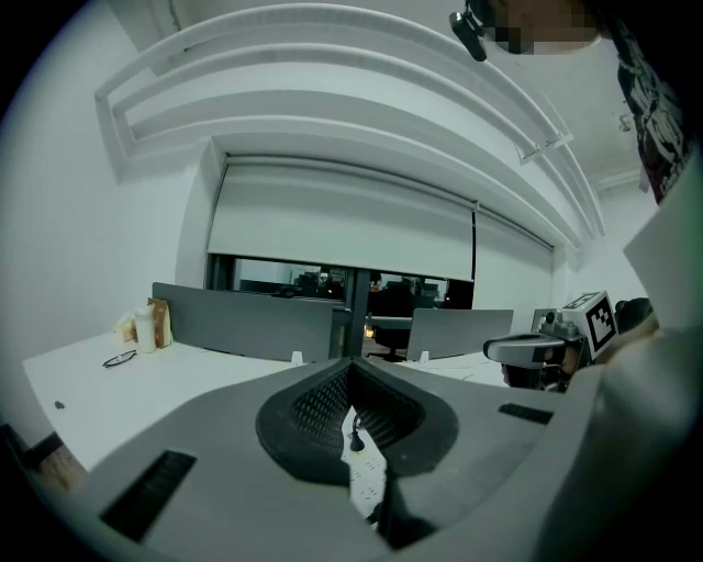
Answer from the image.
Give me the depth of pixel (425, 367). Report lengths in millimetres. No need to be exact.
around 617 mm
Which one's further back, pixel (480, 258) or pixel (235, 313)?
pixel (480, 258)
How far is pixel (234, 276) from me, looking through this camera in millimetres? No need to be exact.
around 954 mm
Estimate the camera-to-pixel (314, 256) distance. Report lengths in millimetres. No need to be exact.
around 865 mm
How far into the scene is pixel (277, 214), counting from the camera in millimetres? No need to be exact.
around 828 mm
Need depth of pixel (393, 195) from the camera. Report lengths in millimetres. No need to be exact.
around 938 mm
